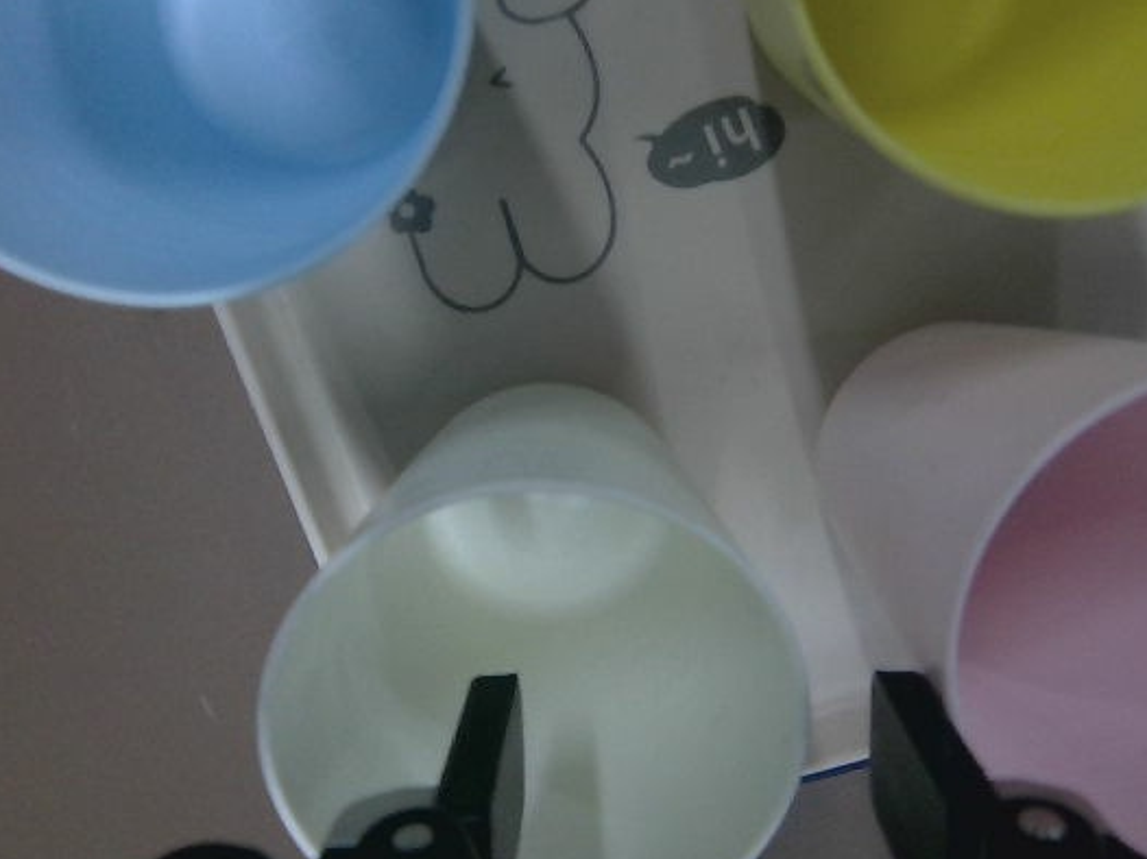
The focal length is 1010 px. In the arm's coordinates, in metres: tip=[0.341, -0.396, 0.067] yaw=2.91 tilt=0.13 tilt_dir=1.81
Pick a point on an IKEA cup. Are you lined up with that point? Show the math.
IKEA cup: pixel (546, 550)
Spot straight below the gripper: (665, 595)
Error right in the picture ≈ -0.024 m
Error up in the picture ≈ 0.003 m
Picture right, in the arm's axes = (cos(yaw), sin(yaw)) = (cos(2.91), sin(2.91)) = (-0.973, 0.230)
Picture up, in the arm's axes = (-sin(yaw), cos(yaw)) = (-0.230, -0.973)
Move = error right * picture right + error up * picture up = -0.024 * (-0.973, 0.230) + 0.003 * (-0.230, -0.973) = (0.023, -0.008) m
Target = tip + move = (0.341, -0.396) + (0.023, -0.008) = (0.364, -0.404) m
Length of the move = sqrt(0.023^2 + (-0.008)^2) = 0.024 m
Lined up (within 0.02 m)? 0.024 >= 0.02, so no
